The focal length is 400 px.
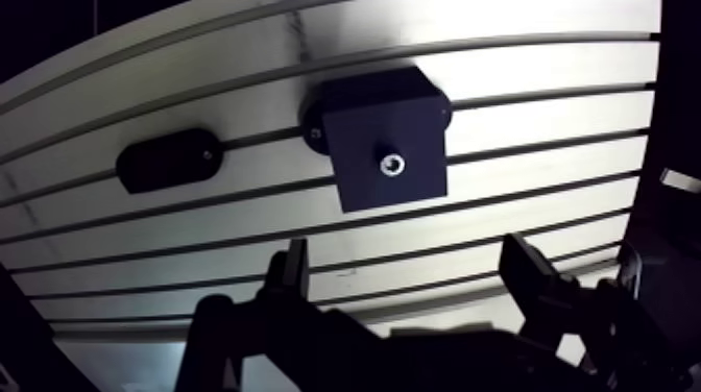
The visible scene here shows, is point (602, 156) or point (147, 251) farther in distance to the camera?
point (147, 251)

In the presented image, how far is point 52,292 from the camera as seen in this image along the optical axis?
1.401ft

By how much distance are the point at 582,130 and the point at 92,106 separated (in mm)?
442

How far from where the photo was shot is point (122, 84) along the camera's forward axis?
28.7 centimetres

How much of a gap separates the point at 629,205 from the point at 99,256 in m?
0.604

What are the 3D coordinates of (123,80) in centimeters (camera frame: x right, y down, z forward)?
(-17.4, -9.8, 28.5)

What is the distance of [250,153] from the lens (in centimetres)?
32.8

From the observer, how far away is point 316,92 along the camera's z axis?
11.82 inches

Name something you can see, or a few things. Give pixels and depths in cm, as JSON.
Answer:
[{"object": "dark blue block", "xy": [386, 136], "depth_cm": 24.5}, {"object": "slotted table", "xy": [541, 114], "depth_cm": 30.9}]

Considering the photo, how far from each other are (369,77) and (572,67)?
17.8cm

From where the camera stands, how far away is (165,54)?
0.276 metres

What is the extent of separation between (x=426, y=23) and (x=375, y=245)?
0.210 m

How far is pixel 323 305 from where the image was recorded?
0.432m

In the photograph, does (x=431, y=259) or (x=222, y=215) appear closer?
(x=222, y=215)

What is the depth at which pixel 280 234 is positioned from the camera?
0.380m

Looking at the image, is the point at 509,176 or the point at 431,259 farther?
the point at 431,259

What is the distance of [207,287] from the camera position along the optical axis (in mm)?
415

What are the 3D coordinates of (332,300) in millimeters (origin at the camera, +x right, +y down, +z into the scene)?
(-3, 110, 431)
